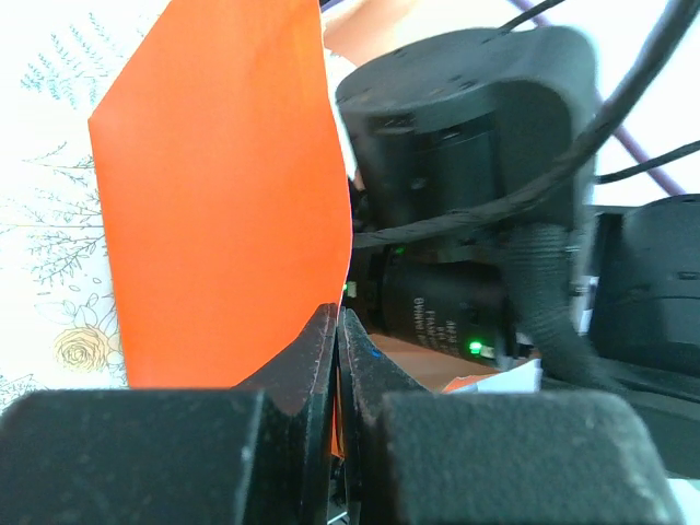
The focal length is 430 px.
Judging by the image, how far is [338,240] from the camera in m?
0.15

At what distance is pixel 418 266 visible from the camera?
166 millimetres

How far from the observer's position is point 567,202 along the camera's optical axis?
0.12 m

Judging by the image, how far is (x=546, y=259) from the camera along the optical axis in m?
0.12

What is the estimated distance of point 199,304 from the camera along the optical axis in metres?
0.22

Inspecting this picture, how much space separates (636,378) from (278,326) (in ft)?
0.40

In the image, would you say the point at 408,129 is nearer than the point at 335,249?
Yes

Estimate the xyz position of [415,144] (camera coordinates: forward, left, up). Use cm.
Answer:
(11.4, -2.0, 3.2)

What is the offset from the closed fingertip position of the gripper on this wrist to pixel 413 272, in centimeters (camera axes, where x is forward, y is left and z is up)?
(1.7, -3.0, 1.5)

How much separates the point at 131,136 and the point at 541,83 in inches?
9.93

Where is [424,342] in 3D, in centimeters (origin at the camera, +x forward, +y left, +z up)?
(17.2, -3.3, -3.1)

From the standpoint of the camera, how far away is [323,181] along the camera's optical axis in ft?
0.50

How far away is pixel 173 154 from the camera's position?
23.3 centimetres

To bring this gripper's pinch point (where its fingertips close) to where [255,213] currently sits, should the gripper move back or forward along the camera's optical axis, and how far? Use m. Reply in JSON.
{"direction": "forward", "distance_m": 0.033}

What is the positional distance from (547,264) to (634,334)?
0.03 metres

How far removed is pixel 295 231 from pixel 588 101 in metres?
0.10

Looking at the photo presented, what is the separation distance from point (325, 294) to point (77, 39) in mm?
320

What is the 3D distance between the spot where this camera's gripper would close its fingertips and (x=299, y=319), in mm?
22

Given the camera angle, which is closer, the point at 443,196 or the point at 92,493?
the point at 92,493

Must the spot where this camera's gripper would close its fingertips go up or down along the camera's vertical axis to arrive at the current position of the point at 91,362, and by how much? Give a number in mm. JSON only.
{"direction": "down", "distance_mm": 52}

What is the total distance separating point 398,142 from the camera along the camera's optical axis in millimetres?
115

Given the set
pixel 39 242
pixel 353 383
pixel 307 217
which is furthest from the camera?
pixel 39 242

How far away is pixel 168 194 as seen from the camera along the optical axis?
0.24m

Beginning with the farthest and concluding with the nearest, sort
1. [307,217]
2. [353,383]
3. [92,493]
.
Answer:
[307,217] → [353,383] → [92,493]

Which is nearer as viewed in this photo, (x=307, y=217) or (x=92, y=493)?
(x=92, y=493)

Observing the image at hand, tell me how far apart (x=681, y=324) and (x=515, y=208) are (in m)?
0.05

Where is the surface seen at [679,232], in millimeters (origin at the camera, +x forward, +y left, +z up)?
(134, -107, 11)
